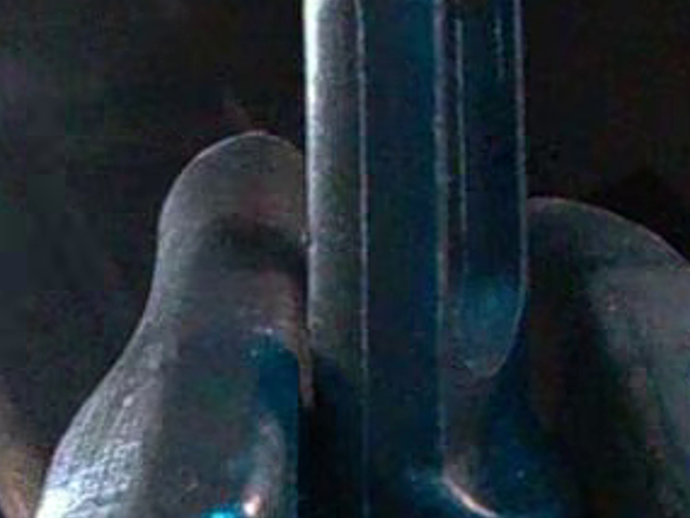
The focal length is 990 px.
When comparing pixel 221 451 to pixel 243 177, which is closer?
pixel 221 451

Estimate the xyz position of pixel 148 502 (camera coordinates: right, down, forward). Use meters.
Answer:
(-0.011, 0.014, 0.059)

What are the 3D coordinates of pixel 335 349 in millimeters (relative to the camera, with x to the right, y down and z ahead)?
(-1, 6, 70)

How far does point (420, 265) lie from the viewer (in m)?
0.068

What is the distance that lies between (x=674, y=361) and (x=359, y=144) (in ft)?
0.087

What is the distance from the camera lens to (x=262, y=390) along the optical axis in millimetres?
66

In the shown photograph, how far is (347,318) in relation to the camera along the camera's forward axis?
0.070 metres

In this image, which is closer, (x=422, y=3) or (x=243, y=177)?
(x=422, y=3)

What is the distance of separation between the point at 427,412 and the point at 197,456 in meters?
0.015

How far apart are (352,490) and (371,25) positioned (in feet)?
0.105

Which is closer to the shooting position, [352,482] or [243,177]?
[352,482]

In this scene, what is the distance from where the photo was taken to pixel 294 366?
0.070 metres

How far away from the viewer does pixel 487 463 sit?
0.067 metres

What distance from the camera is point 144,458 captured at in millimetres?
62

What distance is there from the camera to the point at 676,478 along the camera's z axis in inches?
2.43

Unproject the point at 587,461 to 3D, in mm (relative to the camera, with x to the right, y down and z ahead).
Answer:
(17, 14, 70)

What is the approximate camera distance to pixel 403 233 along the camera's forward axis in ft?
0.227

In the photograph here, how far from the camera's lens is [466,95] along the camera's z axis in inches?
2.84
